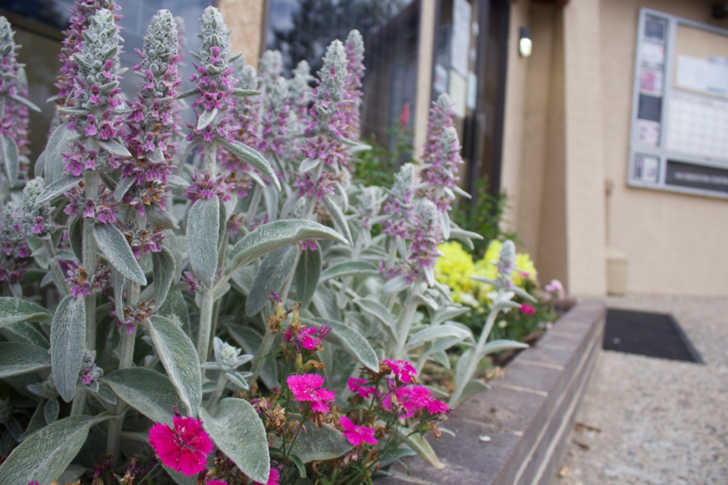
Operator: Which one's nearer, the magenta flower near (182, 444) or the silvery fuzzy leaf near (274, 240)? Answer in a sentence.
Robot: Between the silvery fuzzy leaf near (274, 240) and the magenta flower near (182, 444), the nearer to the camera turns out to be the magenta flower.
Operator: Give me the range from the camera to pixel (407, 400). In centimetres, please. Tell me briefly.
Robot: Pixel (407, 400) sits 48 centimeters from the camera.
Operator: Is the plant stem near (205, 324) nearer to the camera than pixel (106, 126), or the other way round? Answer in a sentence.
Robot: Out of pixel (106, 126) and the plant stem near (205, 324), closest to the camera is pixel (106, 126).
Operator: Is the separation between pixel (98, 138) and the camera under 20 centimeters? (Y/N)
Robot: N
